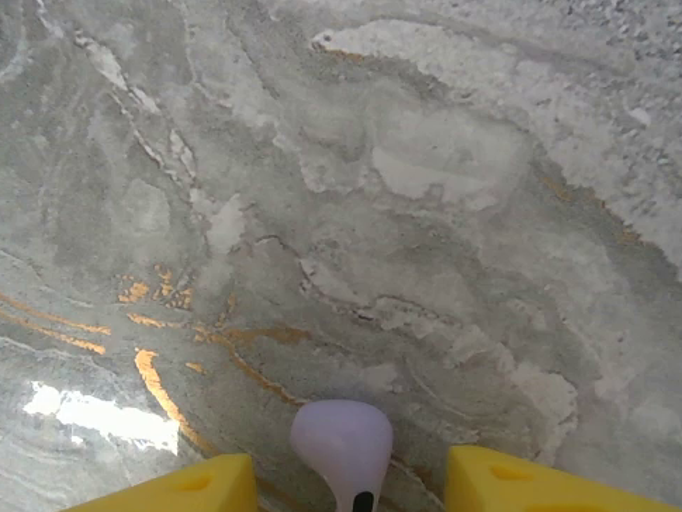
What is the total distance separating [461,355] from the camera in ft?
0.30

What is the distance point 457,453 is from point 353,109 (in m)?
0.06

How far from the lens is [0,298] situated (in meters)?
0.10

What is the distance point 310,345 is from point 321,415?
0.038 ft

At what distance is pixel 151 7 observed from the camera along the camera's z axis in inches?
3.43

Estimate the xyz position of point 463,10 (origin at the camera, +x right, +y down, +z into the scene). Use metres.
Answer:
(0.019, -0.038, 0.085)

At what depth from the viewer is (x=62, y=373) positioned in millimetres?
96

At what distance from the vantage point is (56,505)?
0.10 meters

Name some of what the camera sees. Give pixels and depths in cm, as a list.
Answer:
- loose earbud (342, 462): 8.4 cm
- table (483, 141): 8.7 cm

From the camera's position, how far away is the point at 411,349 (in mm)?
92

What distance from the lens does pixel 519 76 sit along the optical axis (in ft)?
0.28

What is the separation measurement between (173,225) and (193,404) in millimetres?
31

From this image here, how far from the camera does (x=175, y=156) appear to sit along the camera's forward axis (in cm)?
9.0

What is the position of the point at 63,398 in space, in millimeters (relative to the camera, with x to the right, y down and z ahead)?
(-49, 25, 97)

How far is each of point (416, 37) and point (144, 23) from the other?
43 mm
